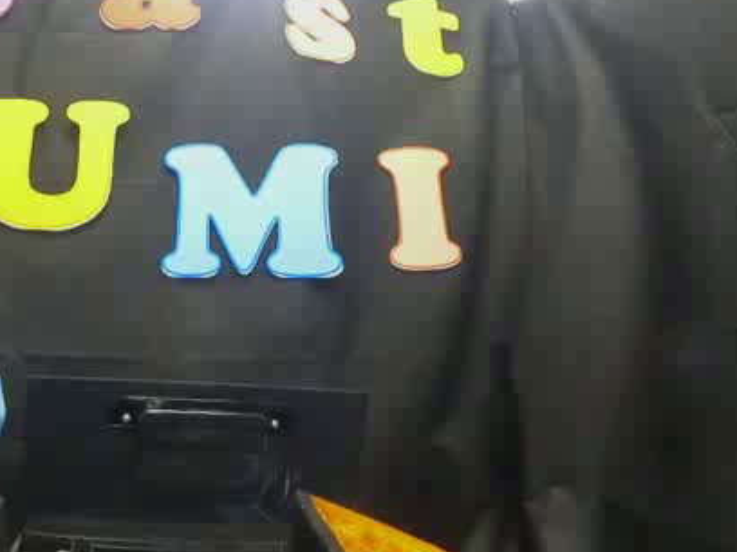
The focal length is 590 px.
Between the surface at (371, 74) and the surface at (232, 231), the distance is 54.2 centimeters.
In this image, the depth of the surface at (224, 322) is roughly 112.1 centimeters.
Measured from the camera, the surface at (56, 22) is 107.0 centimeters away.
